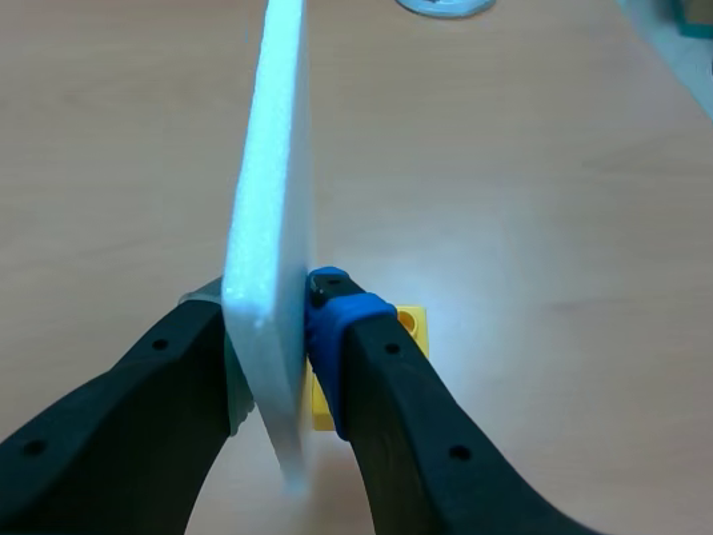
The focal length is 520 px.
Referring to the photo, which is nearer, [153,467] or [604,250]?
[153,467]

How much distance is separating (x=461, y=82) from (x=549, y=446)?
22.7 centimetres

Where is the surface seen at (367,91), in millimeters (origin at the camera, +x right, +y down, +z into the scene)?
(6, -109, 326)

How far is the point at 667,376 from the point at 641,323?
0.026m

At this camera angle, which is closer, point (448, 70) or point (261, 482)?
point (261, 482)

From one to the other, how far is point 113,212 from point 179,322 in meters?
0.200

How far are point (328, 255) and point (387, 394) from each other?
182 millimetres

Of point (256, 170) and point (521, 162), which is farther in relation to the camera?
point (521, 162)

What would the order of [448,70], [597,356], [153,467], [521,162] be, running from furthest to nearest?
[448,70] > [521,162] > [597,356] > [153,467]

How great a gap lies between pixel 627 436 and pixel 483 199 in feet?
0.431

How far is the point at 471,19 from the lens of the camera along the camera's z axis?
37.3 centimetres

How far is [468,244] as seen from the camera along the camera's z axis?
0.858 ft

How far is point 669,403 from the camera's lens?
0.714 feet

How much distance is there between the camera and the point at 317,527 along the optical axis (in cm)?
18.8

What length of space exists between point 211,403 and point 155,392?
0.022 meters

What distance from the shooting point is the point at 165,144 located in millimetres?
297

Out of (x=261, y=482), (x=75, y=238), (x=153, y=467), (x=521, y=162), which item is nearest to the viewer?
(x=153, y=467)

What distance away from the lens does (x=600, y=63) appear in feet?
1.135

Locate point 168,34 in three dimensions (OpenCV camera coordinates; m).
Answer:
(-0.131, -0.162, 0.359)

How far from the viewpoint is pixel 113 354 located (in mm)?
224

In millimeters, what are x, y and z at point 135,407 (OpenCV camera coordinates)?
(-32, 20, 74)

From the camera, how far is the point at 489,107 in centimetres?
32.0

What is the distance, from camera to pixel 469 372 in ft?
0.732
